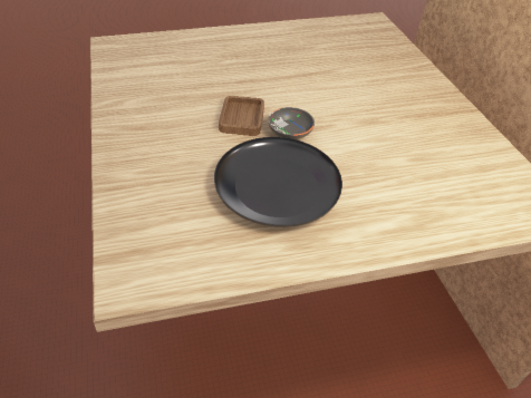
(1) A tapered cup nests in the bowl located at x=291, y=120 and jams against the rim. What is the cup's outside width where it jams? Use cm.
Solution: About 7.9 cm.
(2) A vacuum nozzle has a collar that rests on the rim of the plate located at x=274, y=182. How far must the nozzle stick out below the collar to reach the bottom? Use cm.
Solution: About 2.1 cm.
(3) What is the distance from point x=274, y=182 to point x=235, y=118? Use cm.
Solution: About 17.7 cm.
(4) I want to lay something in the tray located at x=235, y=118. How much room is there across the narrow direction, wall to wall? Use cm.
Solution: About 6.4 cm.
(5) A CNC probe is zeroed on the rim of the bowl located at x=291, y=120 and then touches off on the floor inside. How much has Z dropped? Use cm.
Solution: About 1.9 cm.
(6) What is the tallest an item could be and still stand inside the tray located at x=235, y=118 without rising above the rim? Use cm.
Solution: About 1.0 cm.
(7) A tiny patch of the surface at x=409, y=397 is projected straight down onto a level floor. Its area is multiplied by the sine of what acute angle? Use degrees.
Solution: About 90 deg.
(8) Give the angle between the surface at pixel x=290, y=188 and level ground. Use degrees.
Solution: About 0 deg.
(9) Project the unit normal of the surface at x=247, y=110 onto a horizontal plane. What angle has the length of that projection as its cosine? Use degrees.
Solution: About 90 deg.
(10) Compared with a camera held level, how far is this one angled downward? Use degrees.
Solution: About 46 deg.
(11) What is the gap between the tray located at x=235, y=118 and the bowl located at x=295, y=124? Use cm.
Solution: About 1.3 cm.
